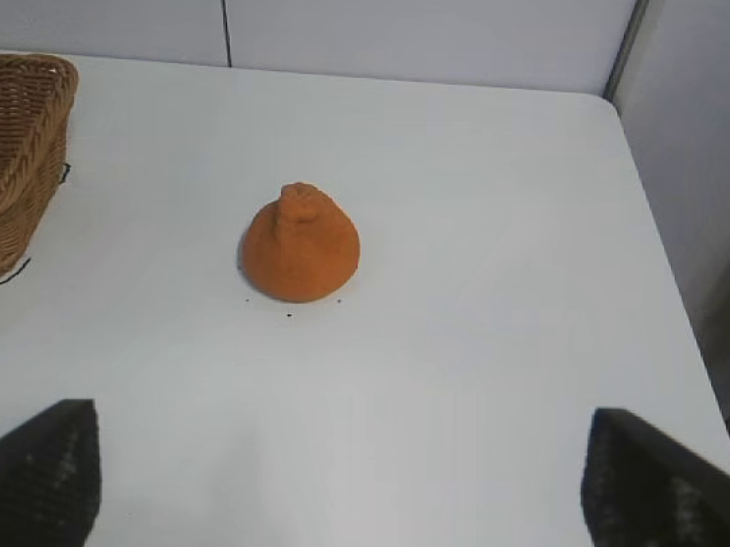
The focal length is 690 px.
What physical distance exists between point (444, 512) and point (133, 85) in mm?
528

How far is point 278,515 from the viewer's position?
364 millimetres

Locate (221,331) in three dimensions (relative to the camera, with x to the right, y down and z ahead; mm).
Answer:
(-96, 38, 455)

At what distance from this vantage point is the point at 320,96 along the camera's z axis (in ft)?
2.236

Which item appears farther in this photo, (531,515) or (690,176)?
(690,176)

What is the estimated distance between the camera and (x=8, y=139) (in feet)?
1.898

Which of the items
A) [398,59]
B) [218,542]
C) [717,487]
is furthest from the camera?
[398,59]

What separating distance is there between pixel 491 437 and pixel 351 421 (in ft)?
0.267

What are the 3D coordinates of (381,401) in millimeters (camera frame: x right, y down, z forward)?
(10, 78, 418)

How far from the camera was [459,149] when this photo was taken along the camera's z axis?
0.616 m

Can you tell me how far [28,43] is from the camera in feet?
2.361

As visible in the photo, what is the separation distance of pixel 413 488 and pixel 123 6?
0.556 metres

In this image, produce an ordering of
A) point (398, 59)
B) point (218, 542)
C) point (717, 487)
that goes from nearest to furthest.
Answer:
1. point (717, 487)
2. point (218, 542)
3. point (398, 59)

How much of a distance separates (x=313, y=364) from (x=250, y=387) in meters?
0.042

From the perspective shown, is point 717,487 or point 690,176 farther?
point 690,176

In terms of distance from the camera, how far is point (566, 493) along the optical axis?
378mm

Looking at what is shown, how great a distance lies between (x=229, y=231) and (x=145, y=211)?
0.073 m

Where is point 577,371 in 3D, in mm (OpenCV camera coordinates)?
(133, 62, 438)

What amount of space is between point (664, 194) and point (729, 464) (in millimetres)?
400

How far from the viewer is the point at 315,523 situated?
0.362 meters

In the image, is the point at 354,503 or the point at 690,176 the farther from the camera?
the point at 690,176

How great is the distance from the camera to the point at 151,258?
506 mm

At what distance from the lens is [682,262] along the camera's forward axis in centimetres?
79.0
